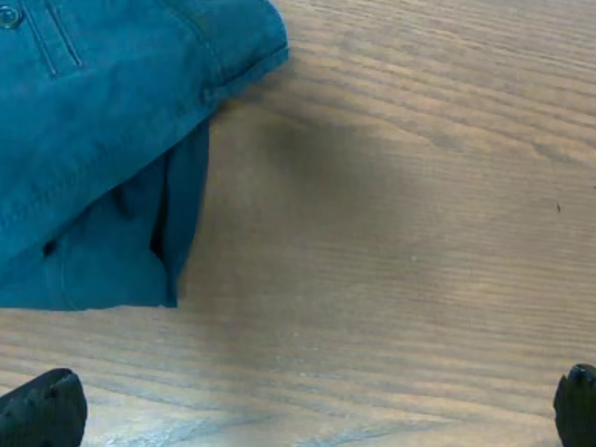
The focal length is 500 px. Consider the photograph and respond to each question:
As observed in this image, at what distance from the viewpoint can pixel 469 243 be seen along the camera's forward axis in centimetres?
33.0

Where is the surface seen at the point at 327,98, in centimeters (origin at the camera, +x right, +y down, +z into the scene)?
(2.1, -8.7, 34.9)

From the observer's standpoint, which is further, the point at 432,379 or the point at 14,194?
the point at 432,379

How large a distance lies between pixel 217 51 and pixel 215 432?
201 mm

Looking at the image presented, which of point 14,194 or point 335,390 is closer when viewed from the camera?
point 14,194

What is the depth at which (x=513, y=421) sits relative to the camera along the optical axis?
0.300 metres

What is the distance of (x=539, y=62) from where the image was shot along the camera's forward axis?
0.381m

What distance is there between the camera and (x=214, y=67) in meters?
0.240

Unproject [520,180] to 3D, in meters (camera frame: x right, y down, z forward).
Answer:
(0.159, -0.031, 0.348)

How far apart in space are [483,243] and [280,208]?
0.137 metres

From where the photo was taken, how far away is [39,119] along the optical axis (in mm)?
222

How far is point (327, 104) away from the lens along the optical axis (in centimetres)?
34.8

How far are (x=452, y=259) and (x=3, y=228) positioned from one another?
252mm

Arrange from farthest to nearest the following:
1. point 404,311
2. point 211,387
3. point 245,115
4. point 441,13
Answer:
point 441,13 > point 245,115 > point 404,311 > point 211,387

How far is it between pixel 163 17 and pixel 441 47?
0.700ft

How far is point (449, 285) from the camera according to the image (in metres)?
0.320

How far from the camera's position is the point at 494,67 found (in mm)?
374

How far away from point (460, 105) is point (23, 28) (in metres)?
0.278

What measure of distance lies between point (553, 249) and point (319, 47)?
21.7 cm

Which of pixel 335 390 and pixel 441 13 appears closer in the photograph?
pixel 335 390

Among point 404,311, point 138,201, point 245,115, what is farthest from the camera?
point 245,115

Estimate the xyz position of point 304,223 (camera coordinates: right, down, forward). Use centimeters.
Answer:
(0.4, 0.0, 32.0)

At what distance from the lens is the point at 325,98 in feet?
1.144
